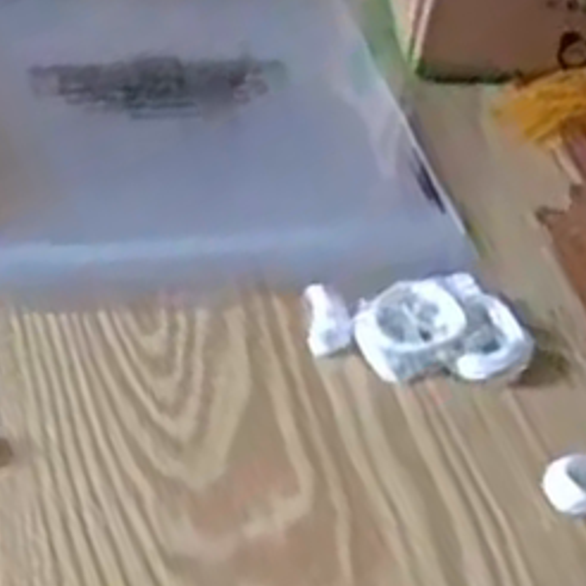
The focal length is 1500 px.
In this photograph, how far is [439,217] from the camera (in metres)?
0.618

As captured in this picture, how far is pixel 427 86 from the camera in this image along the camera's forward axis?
0.690 meters

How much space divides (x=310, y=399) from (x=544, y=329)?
103 mm

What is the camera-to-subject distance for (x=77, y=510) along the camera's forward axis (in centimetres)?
48.1

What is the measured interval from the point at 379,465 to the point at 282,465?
35 millimetres

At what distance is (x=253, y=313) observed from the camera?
1.840 feet

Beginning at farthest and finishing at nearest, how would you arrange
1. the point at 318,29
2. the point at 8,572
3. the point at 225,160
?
the point at 318,29, the point at 225,160, the point at 8,572

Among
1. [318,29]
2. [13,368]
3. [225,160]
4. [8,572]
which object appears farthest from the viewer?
[318,29]

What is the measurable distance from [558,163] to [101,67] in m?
0.205

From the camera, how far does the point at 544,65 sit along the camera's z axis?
69.7cm

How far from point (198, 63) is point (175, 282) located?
0.150m

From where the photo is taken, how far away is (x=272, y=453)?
0.513 meters

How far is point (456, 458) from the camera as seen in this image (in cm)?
52.9

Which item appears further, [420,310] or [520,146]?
[520,146]

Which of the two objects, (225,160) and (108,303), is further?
(225,160)

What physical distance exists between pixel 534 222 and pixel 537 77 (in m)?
0.104

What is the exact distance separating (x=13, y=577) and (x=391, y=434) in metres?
0.145

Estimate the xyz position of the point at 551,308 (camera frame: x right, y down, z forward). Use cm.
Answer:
(9.9, 0.6, 58.9)

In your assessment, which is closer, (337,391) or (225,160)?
(337,391)

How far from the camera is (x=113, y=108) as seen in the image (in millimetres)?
648

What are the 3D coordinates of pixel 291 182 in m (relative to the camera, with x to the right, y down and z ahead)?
(-0.001, -0.046, 0.624)

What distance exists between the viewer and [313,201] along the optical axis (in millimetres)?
618

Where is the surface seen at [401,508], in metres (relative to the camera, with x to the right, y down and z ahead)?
(0.036, 0.072, 0.506)
